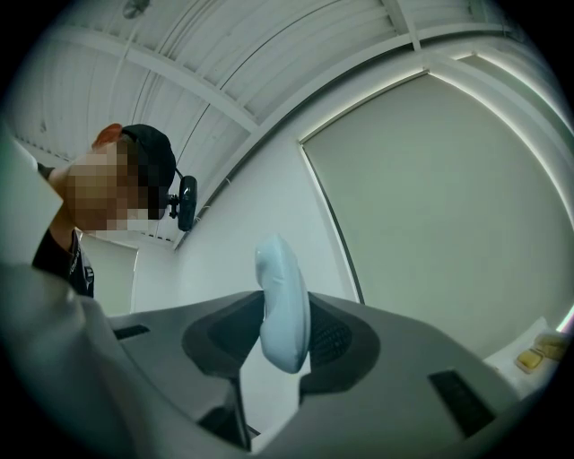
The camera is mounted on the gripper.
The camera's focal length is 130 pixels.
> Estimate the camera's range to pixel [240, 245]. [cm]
107.7
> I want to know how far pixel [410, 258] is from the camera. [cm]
48.8
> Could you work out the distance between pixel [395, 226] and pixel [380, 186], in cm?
24.0
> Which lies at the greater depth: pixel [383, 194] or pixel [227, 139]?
pixel [227, 139]
